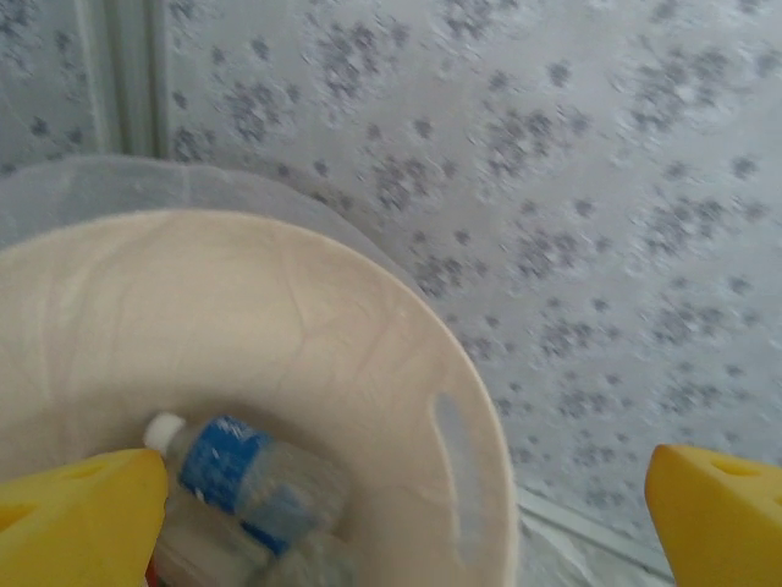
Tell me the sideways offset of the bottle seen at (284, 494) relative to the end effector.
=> Left by 88 mm.
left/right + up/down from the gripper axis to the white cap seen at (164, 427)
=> Left by 183 mm and down by 179 mm.
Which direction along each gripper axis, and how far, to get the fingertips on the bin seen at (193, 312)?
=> Left by 134 mm, down by 71 mm and forward by 202 mm.
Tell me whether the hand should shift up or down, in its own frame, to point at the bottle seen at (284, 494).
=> Down.
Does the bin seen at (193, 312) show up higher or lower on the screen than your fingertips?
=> Higher.
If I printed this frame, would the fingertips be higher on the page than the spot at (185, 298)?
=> No.
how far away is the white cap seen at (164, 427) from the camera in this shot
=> Around 367 mm.
